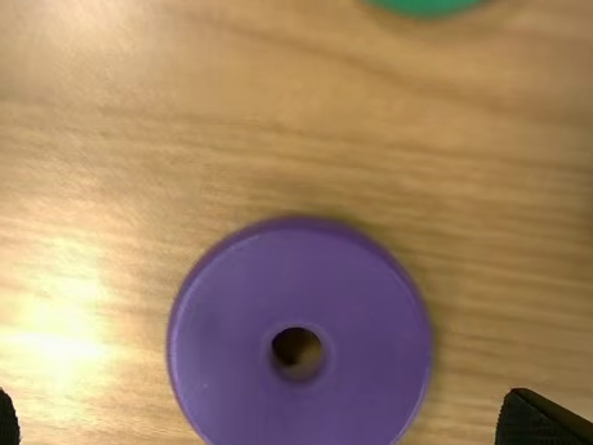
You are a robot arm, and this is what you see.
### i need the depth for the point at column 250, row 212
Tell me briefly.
Maybe 6.3 in.

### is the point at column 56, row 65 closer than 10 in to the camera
Yep.

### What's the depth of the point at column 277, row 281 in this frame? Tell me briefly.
Somewhere near 5.5 in.

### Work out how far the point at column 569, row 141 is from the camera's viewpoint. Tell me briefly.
6.2 in.

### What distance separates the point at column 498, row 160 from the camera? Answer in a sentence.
I'd say 6.3 in.

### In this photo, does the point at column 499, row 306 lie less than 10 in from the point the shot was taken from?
Yep.

